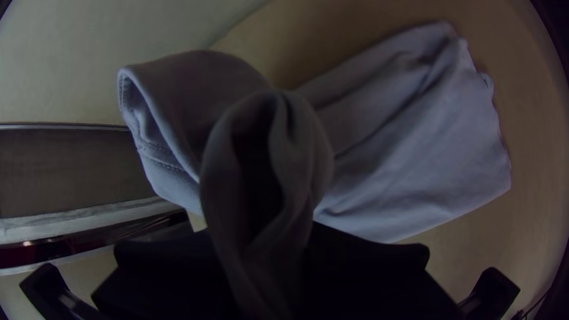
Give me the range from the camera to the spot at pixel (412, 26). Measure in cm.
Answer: 18.0 cm.
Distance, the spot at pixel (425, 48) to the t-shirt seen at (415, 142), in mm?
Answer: 132 mm.
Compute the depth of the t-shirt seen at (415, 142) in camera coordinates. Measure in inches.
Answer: 7.3 in.
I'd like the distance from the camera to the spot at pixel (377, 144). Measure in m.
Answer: 0.211 m.
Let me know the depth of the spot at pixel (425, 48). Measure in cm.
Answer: 17.6 cm.
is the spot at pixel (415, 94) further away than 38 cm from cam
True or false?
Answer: False.
